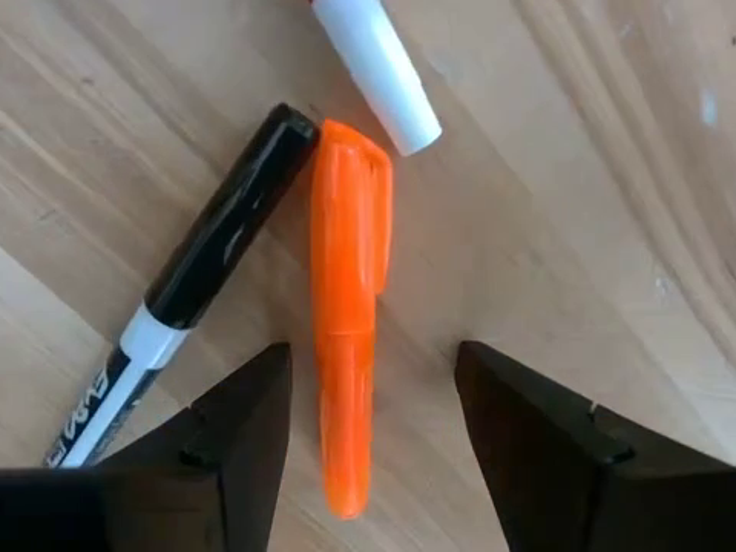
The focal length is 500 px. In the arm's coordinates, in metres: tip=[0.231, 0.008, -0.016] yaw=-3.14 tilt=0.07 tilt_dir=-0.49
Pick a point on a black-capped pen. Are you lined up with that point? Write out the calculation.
Black-capped pen: at (203, 276)
Going straight down, the gripper lands at: (381, 360)
Offset right in the image: about -0.035 m
Offset up in the image: about 0.022 m
Image right, in the arm's axes = (cos(yaw), sin(yaw)) = (cos(-3.14), sin(-3.14)) = (-1.000, -0.002)
Image up, in the arm's axes = (-sin(yaw), cos(yaw)) = (0.002, -1.000)
Move = offset right * image right + offset up * image up = -0.035 * (-1.000, -0.002) + 0.022 * (0.002, -1.000) = (0.035, -0.022) m
Goal = tip + move = (0.231, 0.008) + (0.035, -0.022) = (0.266, -0.014) m
Distance to move = sqrt(0.035^2 + (-0.022)^2) = 0.041 m
Lined up (within 0.02 m)? 0.041 >= 0.02, so no
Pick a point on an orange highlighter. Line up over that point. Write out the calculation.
Orange highlighter: at (348, 307)
Going straight down, the gripper lands at: (381, 360)
Offset right in the image: about -0.007 m
Offset up in the image: about 0.016 m
Image right, in the arm's axes = (cos(yaw), sin(yaw)) = (cos(-3.14), sin(-3.14)) = (-1.000, -0.002)
Image up, in the arm's axes = (-sin(yaw), cos(yaw)) = (0.002, -1.000)
Move = offset right * image right + offset up * image up = -0.007 * (-1.000, -0.002) + 0.016 * (0.002, -1.000) = (0.007, -0.016) m
Goal = tip + move = (0.231, 0.008) + (0.007, -0.016) = (0.238, -0.008) m
Distance to move = sqrt(0.007^2 + (-0.016)^2) = 0.017 m
Already lined up (within 0.02 m)? 0.017 < 0.02, so yes
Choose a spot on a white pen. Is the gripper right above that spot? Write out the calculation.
White pen: at (370, 69)
Going straight down, the gripper lands at: (381, 360)
Offset right in the image: about -0.004 m
Offset up in the image: about 0.059 m
Image right, in the arm's axes = (cos(yaw), sin(yaw)) = (cos(-3.14), sin(-3.14)) = (-1.000, -0.002)
Image up, in the arm's axes = (-sin(yaw), cos(yaw)) = (0.002, -1.000)
Move = offset right * image right + offset up * image up = -0.004 * (-1.000, -0.002) + 0.059 * (0.002, -1.000) = (0.004, -0.059) m
Goal = tip + move = (0.231, 0.008) + (0.004, -0.059) = (0.235, -0.051) m
Distance to move = sqrt(0.004^2 + (-0.059)^2) = 0.059 m
Lined up (within 0.02 m)? 0.059 >= 0.02, so no
